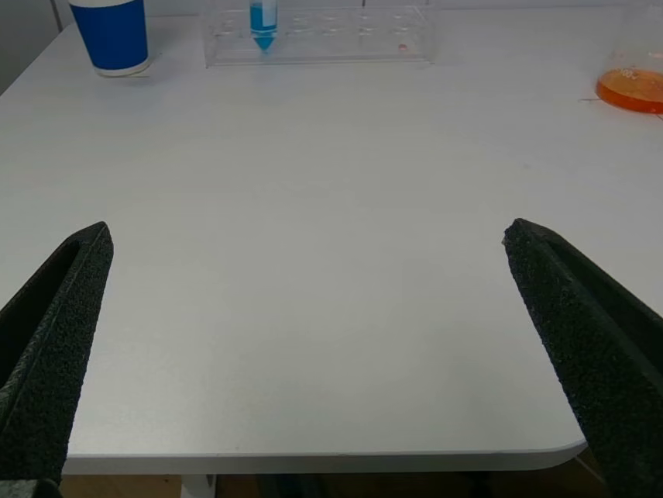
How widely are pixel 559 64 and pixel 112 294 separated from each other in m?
0.49

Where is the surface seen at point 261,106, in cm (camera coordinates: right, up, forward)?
(-6.4, 12.9, 44.9)

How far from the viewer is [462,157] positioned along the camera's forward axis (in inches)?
15.63

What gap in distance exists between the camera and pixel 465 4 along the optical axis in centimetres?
66.9

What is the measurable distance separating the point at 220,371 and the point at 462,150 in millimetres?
263

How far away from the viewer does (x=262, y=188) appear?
1.167 feet

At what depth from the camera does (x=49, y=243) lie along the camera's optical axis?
0.30 m

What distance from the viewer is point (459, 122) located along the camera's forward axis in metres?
0.44

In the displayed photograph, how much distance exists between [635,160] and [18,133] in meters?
0.50

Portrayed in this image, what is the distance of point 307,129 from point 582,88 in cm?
26.8

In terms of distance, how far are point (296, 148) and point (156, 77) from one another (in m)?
0.20

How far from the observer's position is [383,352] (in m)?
0.26

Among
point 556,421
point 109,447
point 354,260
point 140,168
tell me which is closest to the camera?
point 109,447

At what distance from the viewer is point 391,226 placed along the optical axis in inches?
12.99

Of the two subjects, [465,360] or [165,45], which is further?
[165,45]

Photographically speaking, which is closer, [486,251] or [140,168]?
[486,251]

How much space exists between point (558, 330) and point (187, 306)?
8.22 inches

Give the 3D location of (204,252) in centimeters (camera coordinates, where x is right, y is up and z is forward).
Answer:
(-7.9, -0.2, 30.4)

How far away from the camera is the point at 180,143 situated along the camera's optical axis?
39.8 centimetres

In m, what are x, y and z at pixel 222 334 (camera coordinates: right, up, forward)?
(-0.057, -0.045, 0.258)

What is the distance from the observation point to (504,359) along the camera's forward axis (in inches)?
10.11

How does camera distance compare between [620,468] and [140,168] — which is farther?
[140,168]

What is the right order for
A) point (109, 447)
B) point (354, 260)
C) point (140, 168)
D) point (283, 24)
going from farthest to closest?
point (283, 24), point (140, 168), point (354, 260), point (109, 447)
